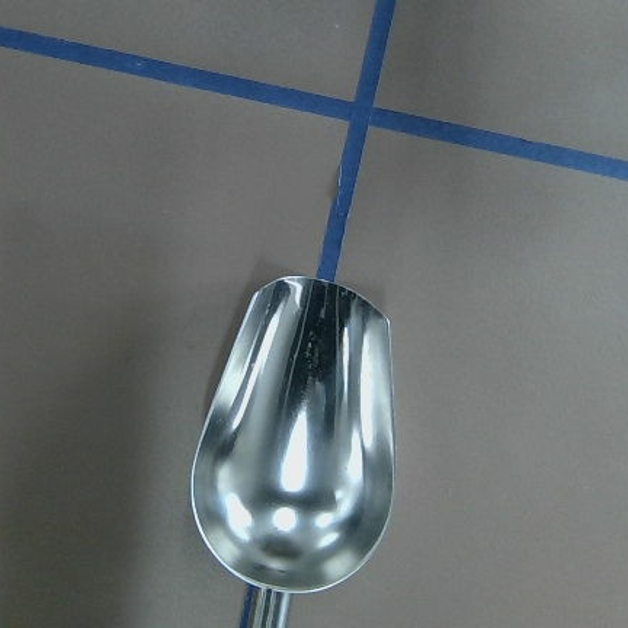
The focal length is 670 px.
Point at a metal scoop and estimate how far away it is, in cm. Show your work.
Location: (294, 441)
Edges: (271, 588), (332, 282)
Span in pixels = sqrt((332 - 271)^2 + (588 - 282)^2) = 312 px
Real span: about 15.1 cm
Depth = focal length * real span / span in pixels = 670 * 15.1 / 312 = 32.4 cm
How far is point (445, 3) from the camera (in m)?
0.351
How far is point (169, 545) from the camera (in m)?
0.358
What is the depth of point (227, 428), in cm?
33.3
